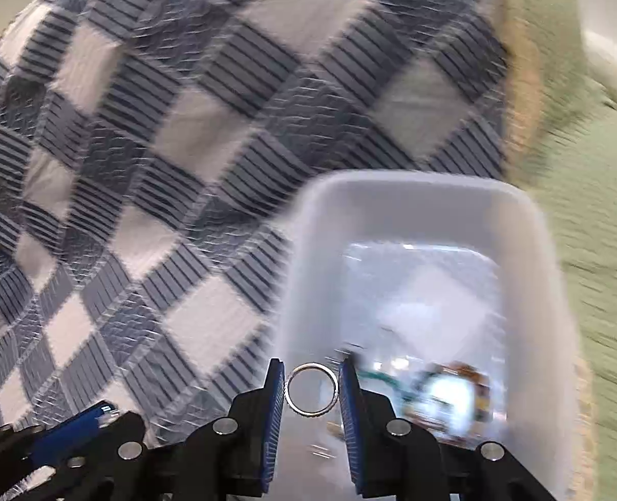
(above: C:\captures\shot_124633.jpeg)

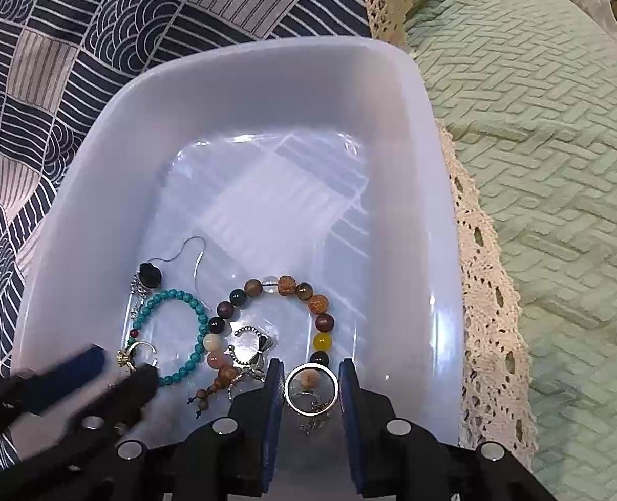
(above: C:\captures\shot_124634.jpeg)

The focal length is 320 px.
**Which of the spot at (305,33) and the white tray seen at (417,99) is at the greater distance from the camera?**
spot at (305,33)

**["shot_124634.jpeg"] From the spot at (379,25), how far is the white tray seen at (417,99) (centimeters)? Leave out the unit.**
9.0

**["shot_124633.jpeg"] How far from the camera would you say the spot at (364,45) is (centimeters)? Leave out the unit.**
21.5

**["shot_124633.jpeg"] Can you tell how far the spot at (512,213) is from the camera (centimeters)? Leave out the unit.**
23.1

